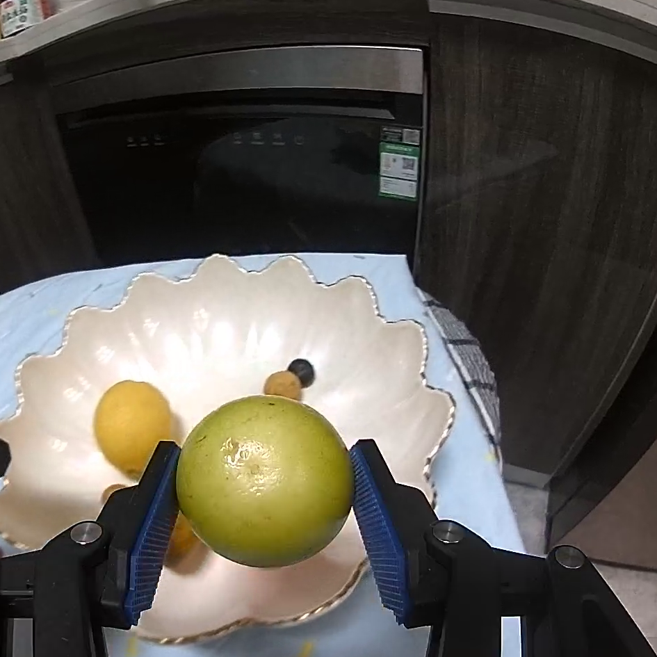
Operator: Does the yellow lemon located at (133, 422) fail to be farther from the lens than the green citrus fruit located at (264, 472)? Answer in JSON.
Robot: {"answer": "no"}
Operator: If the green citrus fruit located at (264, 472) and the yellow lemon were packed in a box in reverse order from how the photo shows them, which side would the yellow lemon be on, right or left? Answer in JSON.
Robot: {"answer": "right"}
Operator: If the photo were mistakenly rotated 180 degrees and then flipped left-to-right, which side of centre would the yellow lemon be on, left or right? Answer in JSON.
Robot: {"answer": "left"}
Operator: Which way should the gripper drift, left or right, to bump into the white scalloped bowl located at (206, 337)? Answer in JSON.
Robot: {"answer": "left"}
